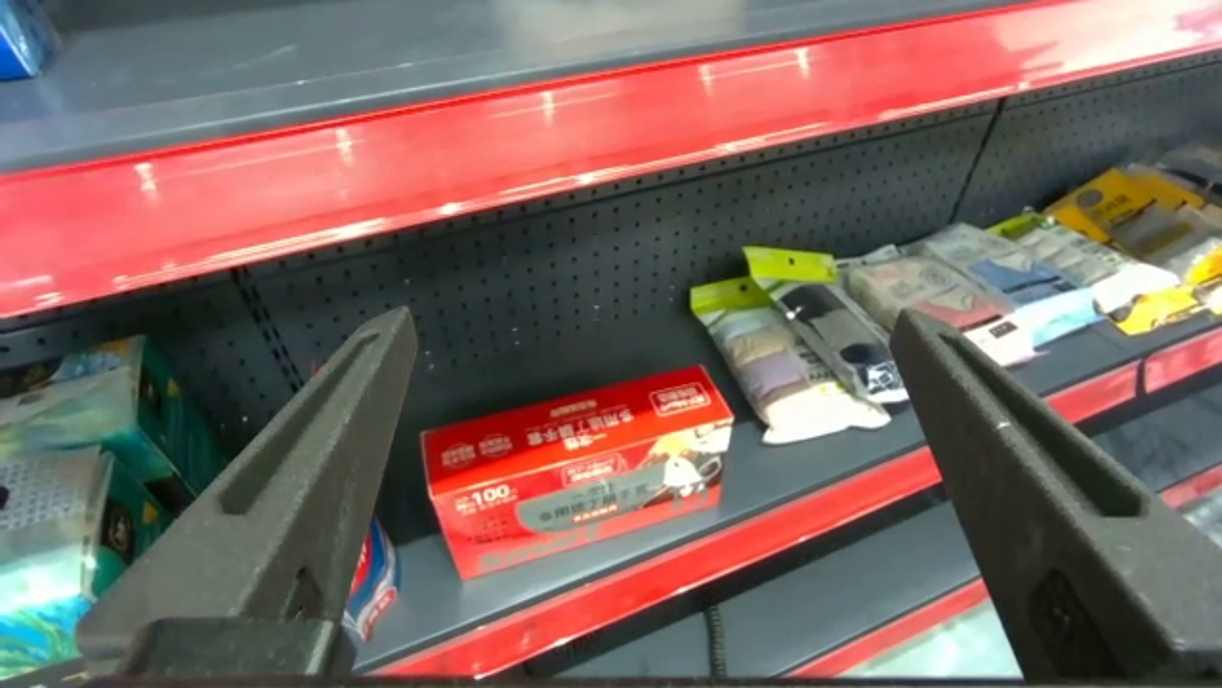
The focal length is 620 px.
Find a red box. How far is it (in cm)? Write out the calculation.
Location: (562, 471)
Edges: (435, 507), (728, 434)
Size in pixels = √((728 − 435)² + (507 − 434)²) = 302 px
True size ≈ 23.5 cm
Distance from the camera = focal length × true size ÷ size in pixels = 620 × 23.5 ÷ 302 = 48.2 cm
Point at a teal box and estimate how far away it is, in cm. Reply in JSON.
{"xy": [83, 516], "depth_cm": 36.6}
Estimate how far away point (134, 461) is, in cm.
45.7
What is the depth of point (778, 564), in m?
0.955
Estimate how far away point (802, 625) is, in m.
0.896
